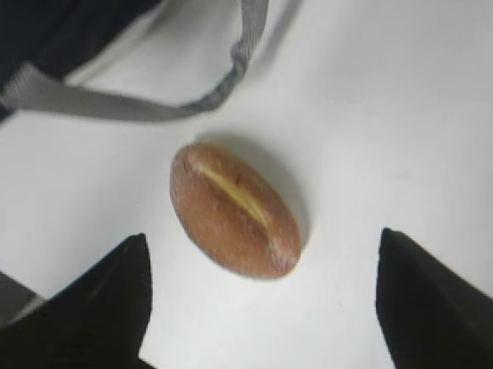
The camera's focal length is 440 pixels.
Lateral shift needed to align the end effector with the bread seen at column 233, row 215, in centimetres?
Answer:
left: 1.6
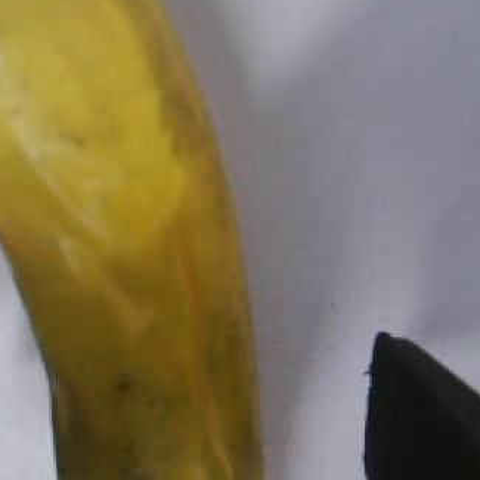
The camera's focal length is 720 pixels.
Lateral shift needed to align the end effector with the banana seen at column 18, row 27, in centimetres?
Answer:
left: 1.9
